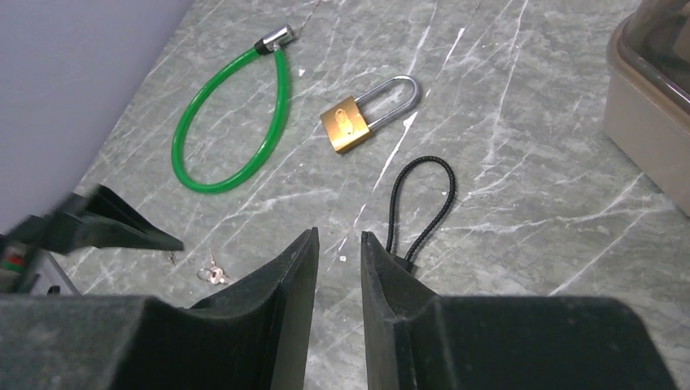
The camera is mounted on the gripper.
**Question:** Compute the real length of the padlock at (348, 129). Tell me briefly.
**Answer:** The actual length of the padlock at (348, 129) is close to 11.5 centimeters.

